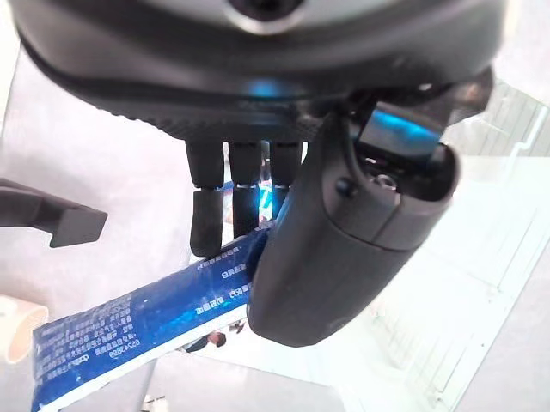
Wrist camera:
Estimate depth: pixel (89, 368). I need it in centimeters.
Its depth is about 9.6 centimeters.
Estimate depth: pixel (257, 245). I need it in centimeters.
Its depth is about 11.6 centimeters.
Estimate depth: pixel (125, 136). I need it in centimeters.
Its depth is about 36.8 centimeters.
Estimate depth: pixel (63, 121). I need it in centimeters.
Its depth is about 35.8 centimeters.
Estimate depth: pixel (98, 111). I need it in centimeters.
Its depth is about 35.8 centimeters.
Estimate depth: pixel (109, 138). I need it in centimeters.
Its depth is about 36.7 centimeters.
